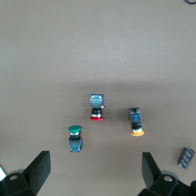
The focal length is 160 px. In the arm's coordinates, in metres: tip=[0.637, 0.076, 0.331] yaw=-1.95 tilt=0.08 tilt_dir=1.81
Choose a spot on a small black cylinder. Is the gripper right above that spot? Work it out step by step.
Small black cylinder: at (186, 157)
Where the gripper would land: (110, 100)
Offset right in the image ≈ 0.235 m
Offset up in the image ≈ -0.177 m
Image right, in the arm's axes = (cos(yaw), sin(yaw)) = (cos(-1.95), sin(-1.95)) = (-0.370, -0.929)
Image up, in the arm's axes = (-sin(yaw), cos(yaw)) = (0.929, -0.370)
Move = offset right × image right + offset up × image up = 0.235 × (-0.370, -0.929) + (-0.177) × (0.929, -0.370) = (-0.251, -0.153) m
Goal = tip + move = (0.637, 0.076) + (-0.251, -0.153) = (0.386, -0.077) m
Distance to move = √((-0.251)² + (-0.153)²) = 0.294 m
Lined up (within 0.02 m)? 0.294 ≥ 0.02, so no
